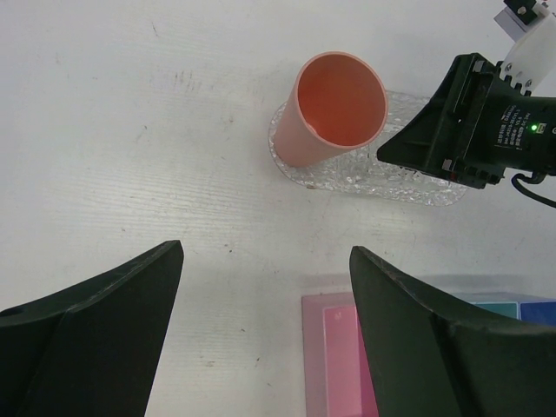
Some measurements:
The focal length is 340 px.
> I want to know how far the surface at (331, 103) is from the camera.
14.4 inches
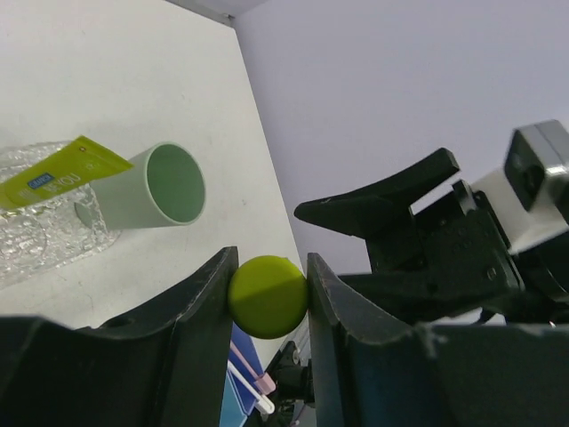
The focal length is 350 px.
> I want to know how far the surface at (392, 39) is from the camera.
28.9 inches
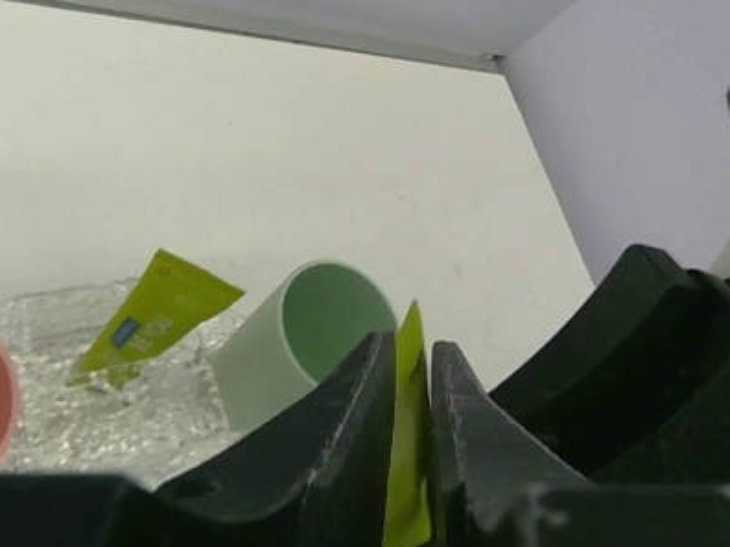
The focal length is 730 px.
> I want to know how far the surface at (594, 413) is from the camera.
7.0 inches
